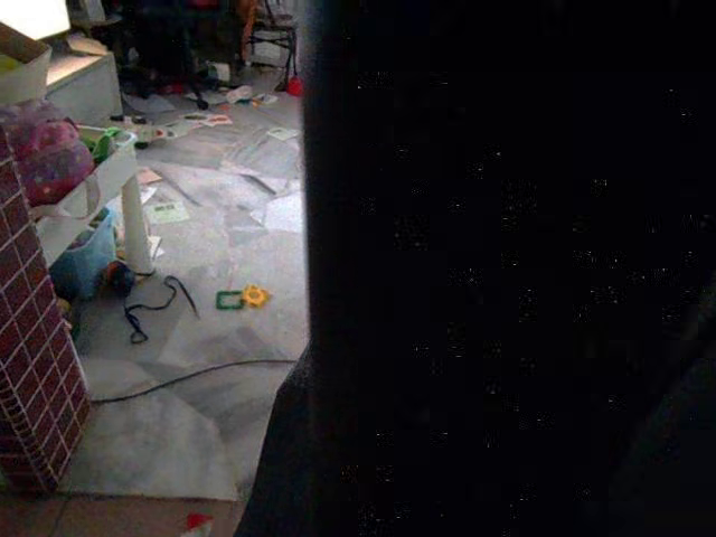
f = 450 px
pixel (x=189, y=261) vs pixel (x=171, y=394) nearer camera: Pixel (x=171, y=394).
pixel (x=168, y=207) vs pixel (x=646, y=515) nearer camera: Pixel (x=646, y=515).
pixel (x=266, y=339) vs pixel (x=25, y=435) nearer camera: Pixel (x=25, y=435).
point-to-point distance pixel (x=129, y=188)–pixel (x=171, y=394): 50.4 cm.
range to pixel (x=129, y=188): 110.4 cm.
